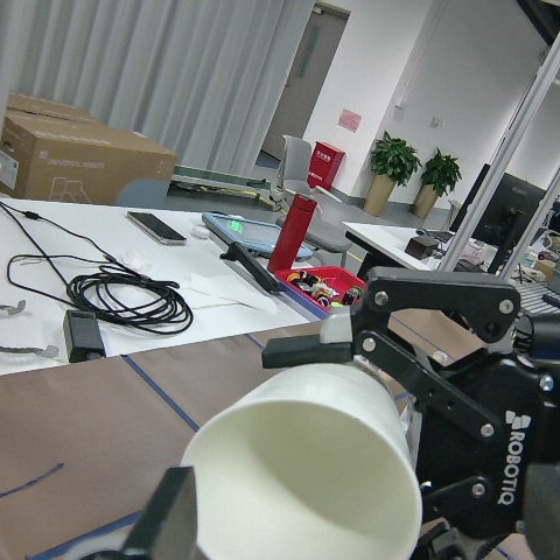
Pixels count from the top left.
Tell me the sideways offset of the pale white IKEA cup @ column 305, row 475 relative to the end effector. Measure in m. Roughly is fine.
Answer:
left: 0.02 m
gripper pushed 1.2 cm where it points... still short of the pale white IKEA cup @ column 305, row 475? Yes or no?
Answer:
yes
